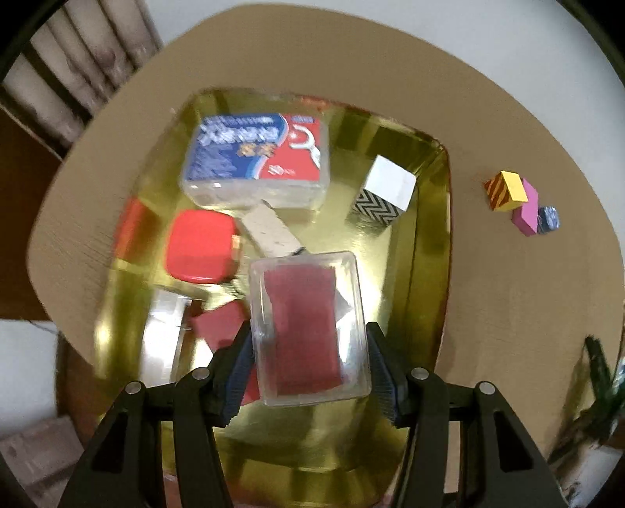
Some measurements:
1. Depth-wise, which is further back, pixel (x=371, y=122) or pixel (x=363, y=65)? Answer in a sentence.
In this photo, of pixel (x=371, y=122) and pixel (x=363, y=65), the more distant one is pixel (x=363, y=65).
2. depth of pixel (x=319, y=192)
Roughly is fine. Answer in a sentence.
From the viewpoint of this photo, pixel (x=319, y=192) is 5 inches away.
3. How far into the scene is pixel (x=215, y=96), counting from the camera? Roughly is fine. Answer in a sentence.
The scene depth at pixel (x=215, y=96) is 5 inches.
4. From this vantage point, how far off is pixel (x=348, y=292)? Roughly is fine. Answer in a sentence.
The distance between the lens and pixel (x=348, y=292) is 4 inches.
5. Estimate depth: pixel (x=354, y=74). Roughly is fine. Answer in a sentence.
Pixel (x=354, y=74) is at a depth of 7 inches.
